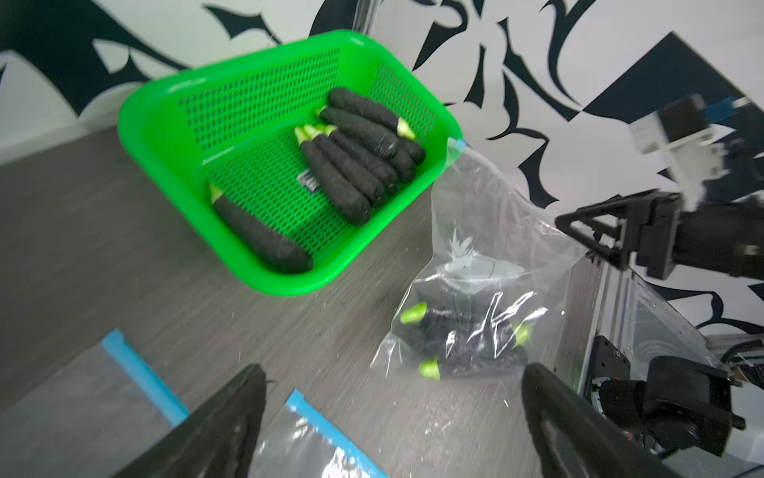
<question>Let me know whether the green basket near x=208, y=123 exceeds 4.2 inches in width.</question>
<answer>yep</answer>
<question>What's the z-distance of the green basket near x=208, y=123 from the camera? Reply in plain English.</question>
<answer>12.9 inches, roughly.</answer>
